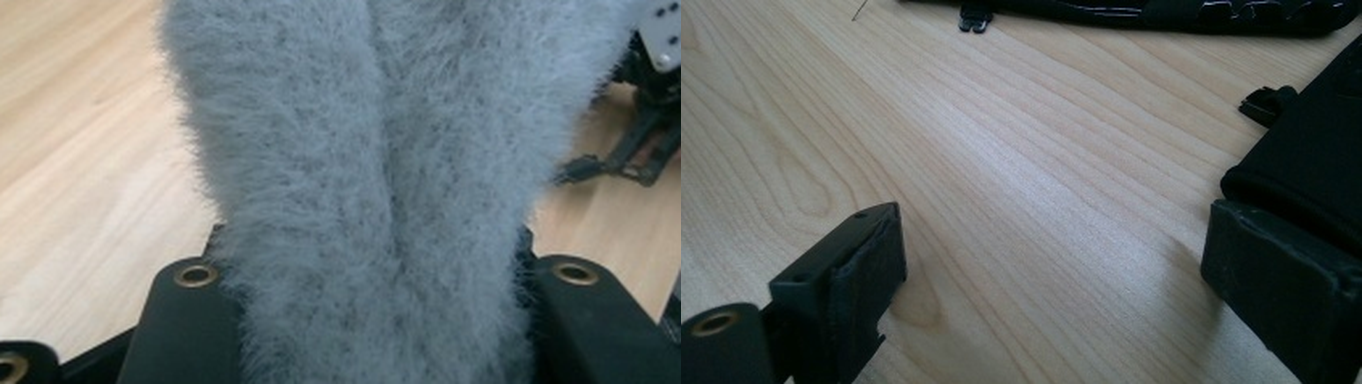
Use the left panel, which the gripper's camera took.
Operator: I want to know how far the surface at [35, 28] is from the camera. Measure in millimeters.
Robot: 375 millimeters
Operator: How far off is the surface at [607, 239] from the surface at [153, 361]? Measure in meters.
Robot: 0.402 meters
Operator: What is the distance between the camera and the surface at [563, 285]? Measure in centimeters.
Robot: 7.6 centimeters
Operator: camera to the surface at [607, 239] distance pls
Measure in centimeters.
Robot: 39.1 centimeters
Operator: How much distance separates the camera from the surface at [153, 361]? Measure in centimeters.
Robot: 5.9 centimeters
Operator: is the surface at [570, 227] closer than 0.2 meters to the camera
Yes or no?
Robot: no
